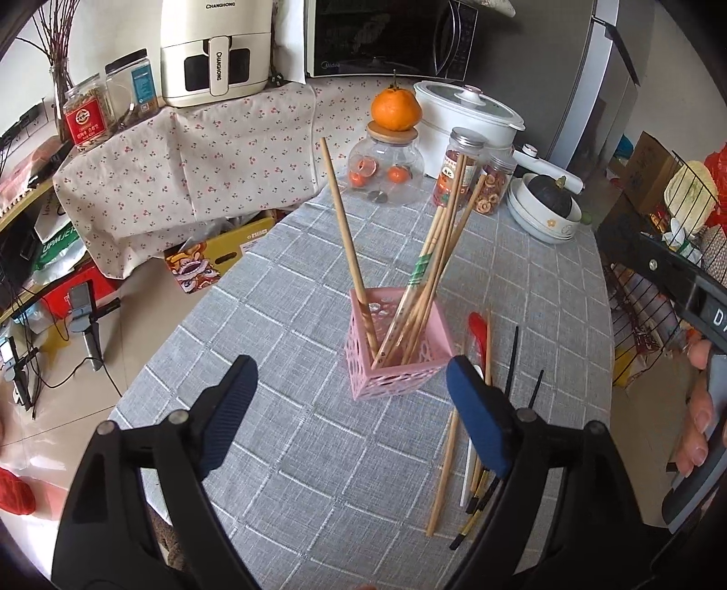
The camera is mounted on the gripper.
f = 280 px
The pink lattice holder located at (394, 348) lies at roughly 25 cm from the camera.
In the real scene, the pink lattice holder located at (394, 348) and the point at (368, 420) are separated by 8 cm, point to point.
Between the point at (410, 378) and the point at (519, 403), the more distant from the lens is the point at (519, 403).
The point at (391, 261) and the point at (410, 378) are 19 cm apart.
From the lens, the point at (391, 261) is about 39 cm away.
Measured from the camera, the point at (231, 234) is 58 cm away.
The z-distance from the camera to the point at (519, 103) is 59 cm.
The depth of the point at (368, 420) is 26 cm.
